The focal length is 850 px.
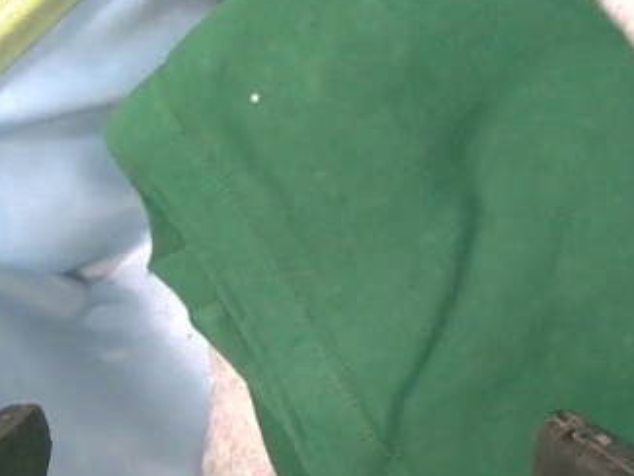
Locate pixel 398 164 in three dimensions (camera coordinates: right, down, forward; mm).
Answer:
(25, -22, 261)

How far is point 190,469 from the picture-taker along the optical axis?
1.065ft

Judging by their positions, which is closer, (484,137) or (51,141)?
(484,137)

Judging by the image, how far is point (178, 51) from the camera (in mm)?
277

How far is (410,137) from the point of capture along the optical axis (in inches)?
10.31

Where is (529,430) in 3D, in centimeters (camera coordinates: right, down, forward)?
(6.3, 5.7, 24.7)

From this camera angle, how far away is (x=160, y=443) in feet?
1.07

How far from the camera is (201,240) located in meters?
0.28

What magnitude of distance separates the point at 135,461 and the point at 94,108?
0.431 ft

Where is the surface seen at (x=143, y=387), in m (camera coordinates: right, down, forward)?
(-0.072, 0.062, 0.343)

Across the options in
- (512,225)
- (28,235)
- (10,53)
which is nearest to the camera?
(512,225)

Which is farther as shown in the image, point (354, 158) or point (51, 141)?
point (51, 141)

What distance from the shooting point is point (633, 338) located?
9.65 inches

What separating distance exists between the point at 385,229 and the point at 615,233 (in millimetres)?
68

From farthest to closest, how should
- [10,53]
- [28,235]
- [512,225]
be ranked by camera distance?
[28,235] → [10,53] → [512,225]

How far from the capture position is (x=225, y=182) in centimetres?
27.0

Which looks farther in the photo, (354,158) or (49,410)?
(49,410)

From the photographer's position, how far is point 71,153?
0.32m

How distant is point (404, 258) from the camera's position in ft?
0.85

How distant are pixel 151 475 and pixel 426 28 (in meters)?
0.18

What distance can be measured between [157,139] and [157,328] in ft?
0.36

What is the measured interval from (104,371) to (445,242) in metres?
0.16
